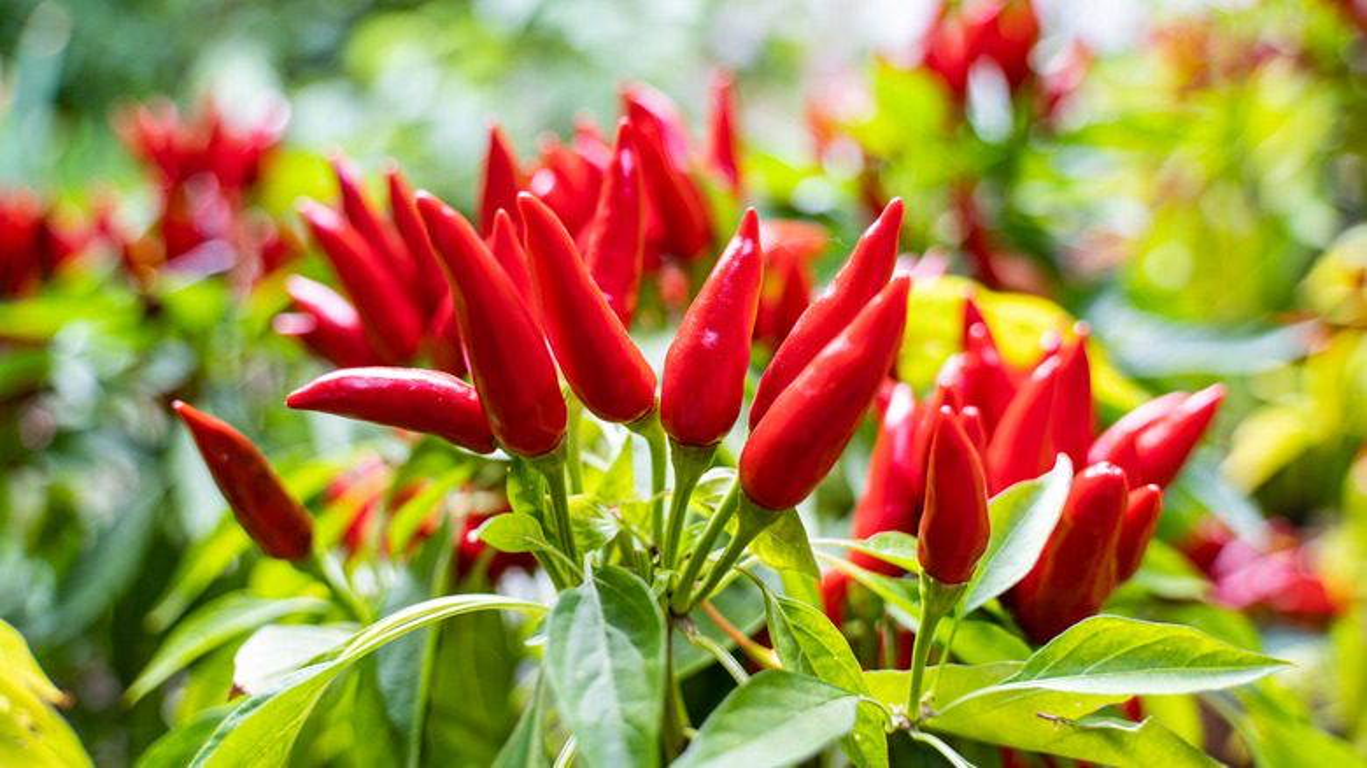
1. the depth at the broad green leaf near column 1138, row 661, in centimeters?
About 23.8 cm.
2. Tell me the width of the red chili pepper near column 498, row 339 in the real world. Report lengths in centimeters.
About 1.2 cm.
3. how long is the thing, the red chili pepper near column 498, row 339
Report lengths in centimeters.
About 4.7 cm.
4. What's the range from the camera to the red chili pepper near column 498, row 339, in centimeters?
About 23.0 cm.
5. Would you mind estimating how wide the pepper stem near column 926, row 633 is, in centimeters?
About 0.3 cm.
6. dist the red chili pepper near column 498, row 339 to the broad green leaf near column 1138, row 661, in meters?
About 0.119 m.
